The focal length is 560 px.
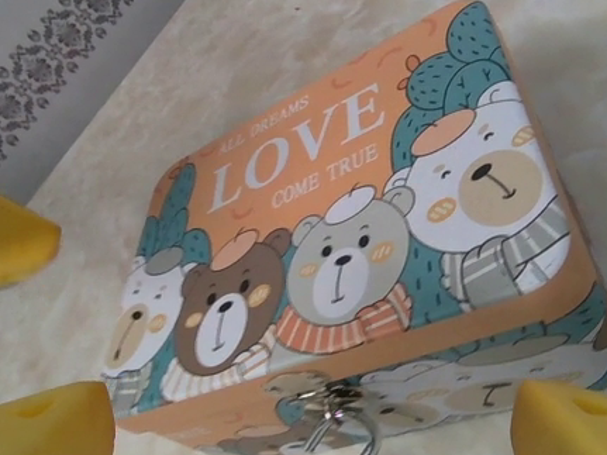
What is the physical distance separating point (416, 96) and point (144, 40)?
2.160ft

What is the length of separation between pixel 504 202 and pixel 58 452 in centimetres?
11.4

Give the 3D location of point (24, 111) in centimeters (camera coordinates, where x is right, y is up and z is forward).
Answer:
(-34.8, 14.4, 68.5)

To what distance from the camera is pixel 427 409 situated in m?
0.185

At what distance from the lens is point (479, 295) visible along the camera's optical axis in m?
0.133

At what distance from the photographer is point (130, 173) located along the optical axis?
49.9cm

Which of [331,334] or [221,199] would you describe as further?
[221,199]

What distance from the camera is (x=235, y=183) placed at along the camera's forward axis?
23.0 centimetres

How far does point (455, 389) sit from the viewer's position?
17.3cm

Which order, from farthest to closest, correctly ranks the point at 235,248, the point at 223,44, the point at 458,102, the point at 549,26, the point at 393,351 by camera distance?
the point at 223,44 → the point at 549,26 → the point at 235,248 → the point at 458,102 → the point at 393,351

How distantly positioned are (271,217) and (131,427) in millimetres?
88

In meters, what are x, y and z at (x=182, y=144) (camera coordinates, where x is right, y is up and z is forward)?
(-0.102, 0.070, 0.464)

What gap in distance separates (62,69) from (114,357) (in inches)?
23.44

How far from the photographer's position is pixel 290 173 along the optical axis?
0.209 metres

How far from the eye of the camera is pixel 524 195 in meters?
0.140

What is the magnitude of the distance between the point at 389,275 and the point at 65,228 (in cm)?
44.7

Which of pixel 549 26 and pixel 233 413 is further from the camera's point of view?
pixel 549 26

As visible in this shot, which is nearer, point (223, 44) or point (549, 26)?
point (549, 26)

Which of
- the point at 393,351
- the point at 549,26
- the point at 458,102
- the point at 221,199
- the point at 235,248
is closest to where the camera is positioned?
the point at 393,351

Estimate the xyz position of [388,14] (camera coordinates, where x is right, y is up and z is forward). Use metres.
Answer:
(0.058, 0.147, 0.374)

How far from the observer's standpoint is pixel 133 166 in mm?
503

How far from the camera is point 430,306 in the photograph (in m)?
0.140

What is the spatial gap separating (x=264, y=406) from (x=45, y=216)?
47.6 centimetres
